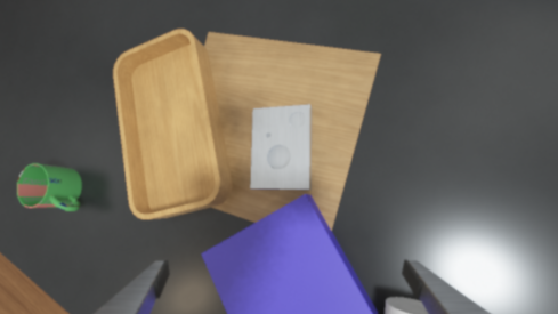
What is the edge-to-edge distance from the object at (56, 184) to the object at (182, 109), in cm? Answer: 12.1 cm.
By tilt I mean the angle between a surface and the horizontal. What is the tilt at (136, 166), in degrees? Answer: 90 deg.
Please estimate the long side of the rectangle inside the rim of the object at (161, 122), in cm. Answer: 27.3 cm.
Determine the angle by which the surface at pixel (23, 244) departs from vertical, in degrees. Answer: 90 deg.
